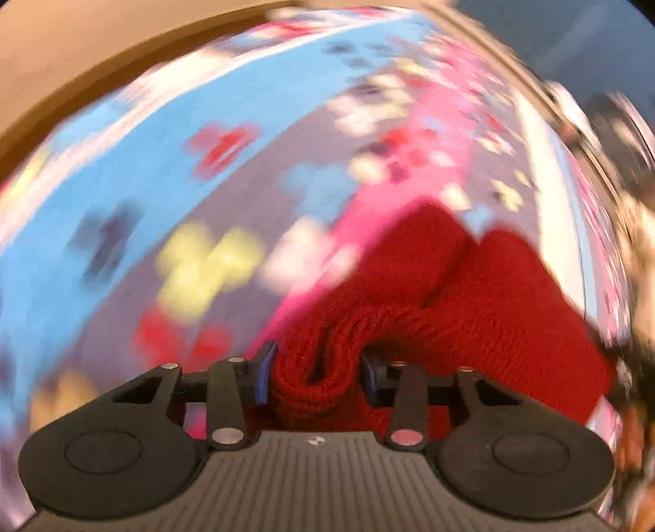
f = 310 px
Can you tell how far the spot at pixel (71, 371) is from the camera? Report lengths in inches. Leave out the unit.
5.7
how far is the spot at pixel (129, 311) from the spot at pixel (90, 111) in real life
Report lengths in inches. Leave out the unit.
8.6
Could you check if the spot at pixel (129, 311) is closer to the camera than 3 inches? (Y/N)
N
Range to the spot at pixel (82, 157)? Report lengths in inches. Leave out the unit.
7.6
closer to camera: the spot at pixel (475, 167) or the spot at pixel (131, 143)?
spot at pixel (131, 143)
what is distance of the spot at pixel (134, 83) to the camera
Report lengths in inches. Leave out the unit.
9.4
